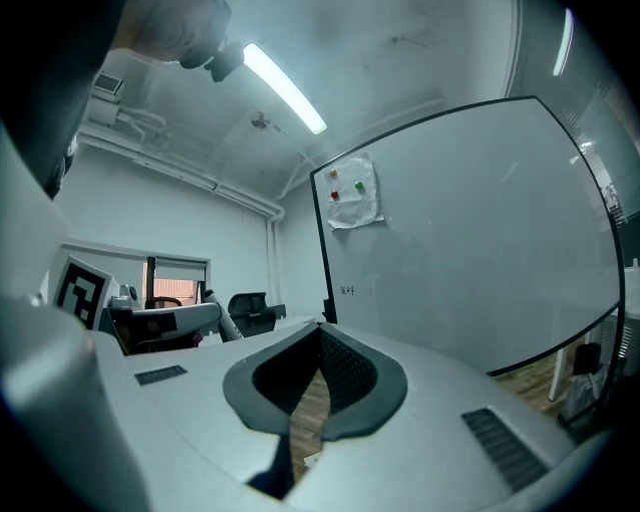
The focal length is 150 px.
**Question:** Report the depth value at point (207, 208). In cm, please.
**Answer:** 200.4 centimeters

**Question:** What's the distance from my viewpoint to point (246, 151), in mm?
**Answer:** 2131 millimeters

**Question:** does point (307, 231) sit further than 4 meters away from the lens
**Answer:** No

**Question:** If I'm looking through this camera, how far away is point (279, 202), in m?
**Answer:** 3.221 meters

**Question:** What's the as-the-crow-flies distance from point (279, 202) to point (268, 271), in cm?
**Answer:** 157.9 centimeters

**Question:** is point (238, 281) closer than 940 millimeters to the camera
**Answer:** No

